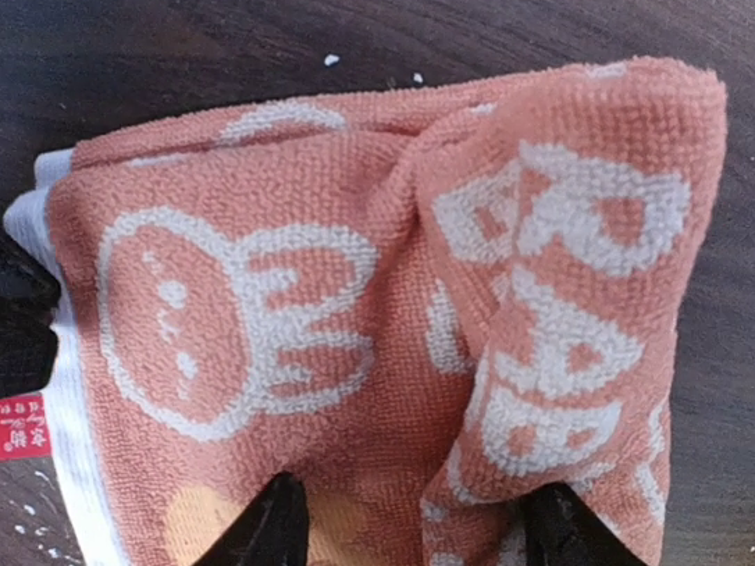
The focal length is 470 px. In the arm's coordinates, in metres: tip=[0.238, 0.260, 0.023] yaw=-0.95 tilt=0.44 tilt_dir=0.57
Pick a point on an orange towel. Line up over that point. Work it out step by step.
Orange towel: pixel (402, 298)
Where the gripper would land: (415, 495)
Error right in the picture ≈ -0.002 m
Error up in the picture ≈ 0.044 m
Picture right, in the arm's axes = (cos(yaw), sin(yaw)) = (cos(-0.95), sin(-0.95)) = (0.582, -0.813)
Picture up, in the arm's axes = (-sin(yaw), cos(yaw)) = (0.813, 0.582)
Move = error right × picture right + error up × picture up = -0.002 × (0.582, -0.813) + 0.044 × (0.813, 0.582) = (0.035, 0.027) m
Target = tip + move = (0.238, 0.260) + (0.035, 0.027) = (0.273, 0.287) m
Distance to move = √(0.035² + 0.027²) = 0.044 m
Lined up before the move (within 0.02 m)? 0.044 ≥ 0.02, so no
